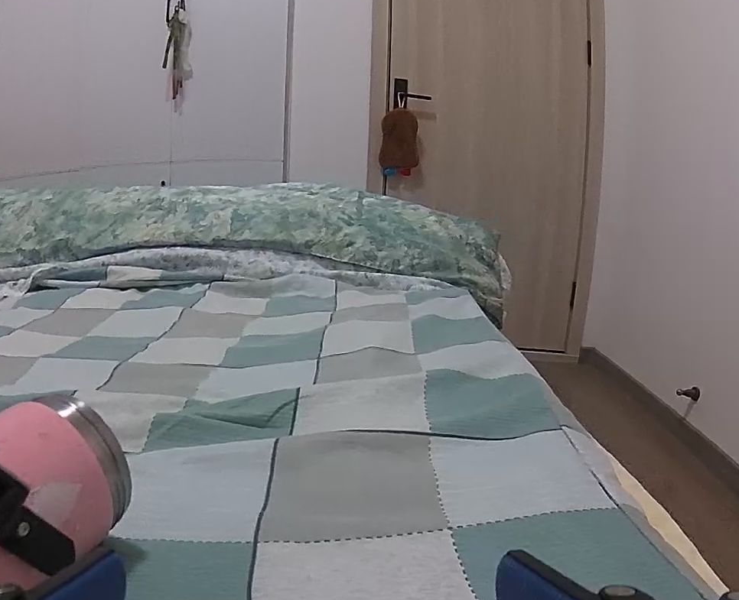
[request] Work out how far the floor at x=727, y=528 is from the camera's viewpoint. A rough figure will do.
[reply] I'd estimate 113 centimetres.
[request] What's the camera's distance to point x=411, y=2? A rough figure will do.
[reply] The camera is 202 centimetres from point x=411, y=2.
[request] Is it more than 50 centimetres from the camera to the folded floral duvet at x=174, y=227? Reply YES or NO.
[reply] YES.
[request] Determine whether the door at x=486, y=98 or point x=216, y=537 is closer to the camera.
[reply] Point x=216, y=537 is closer.
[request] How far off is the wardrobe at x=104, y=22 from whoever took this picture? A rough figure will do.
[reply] That's 193 centimetres.
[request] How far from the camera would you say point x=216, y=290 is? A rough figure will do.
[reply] I'd say 85 centimetres.
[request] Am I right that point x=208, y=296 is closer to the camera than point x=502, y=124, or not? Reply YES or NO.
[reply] YES.
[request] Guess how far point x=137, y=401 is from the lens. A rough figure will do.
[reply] It's roughly 43 centimetres from the lens.
